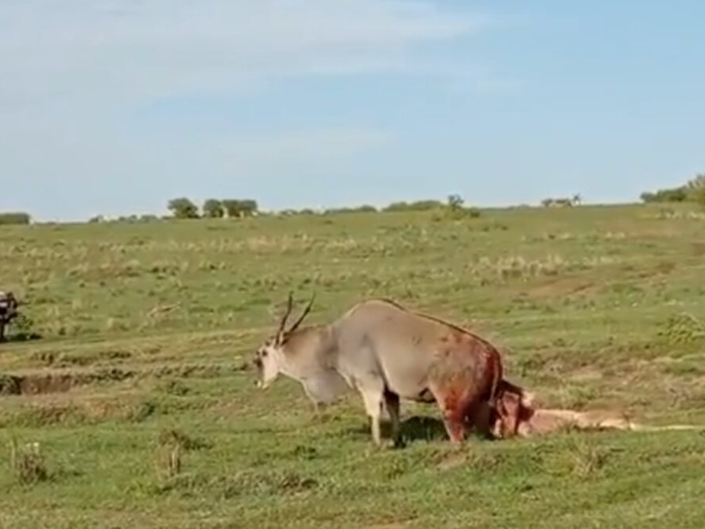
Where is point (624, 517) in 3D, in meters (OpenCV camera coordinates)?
(1.85, 1.72, 12.00)

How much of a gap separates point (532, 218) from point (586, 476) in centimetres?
5669

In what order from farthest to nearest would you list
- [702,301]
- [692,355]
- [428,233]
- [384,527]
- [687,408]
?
[428,233]
[702,301]
[692,355]
[687,408]
[384,527]

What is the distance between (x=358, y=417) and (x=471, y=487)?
471 cm

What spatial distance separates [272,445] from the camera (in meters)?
16.2

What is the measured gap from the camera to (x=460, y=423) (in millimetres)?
15482

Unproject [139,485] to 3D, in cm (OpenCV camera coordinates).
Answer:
(-171, 178, 1419)

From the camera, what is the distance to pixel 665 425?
16.6 metres

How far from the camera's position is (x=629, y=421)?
54.7 feet

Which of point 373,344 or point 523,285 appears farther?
point 523,285

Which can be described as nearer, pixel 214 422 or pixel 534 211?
pixel 214 422

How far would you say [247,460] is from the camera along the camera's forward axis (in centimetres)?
1549

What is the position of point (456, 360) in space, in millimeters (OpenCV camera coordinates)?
(913, 843, 15443)

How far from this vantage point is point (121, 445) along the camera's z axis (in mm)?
16434

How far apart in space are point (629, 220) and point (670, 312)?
40.6 metres

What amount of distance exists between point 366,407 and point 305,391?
96.3 inches

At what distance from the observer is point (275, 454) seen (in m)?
15.7

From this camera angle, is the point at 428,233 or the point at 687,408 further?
the point at 428,233

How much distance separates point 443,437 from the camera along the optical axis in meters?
16.3

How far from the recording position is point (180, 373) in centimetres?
2344

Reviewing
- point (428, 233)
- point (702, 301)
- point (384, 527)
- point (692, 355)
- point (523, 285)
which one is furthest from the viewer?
point (428, 233)

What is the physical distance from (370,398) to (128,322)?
2018cm

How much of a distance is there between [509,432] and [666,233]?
45.1m
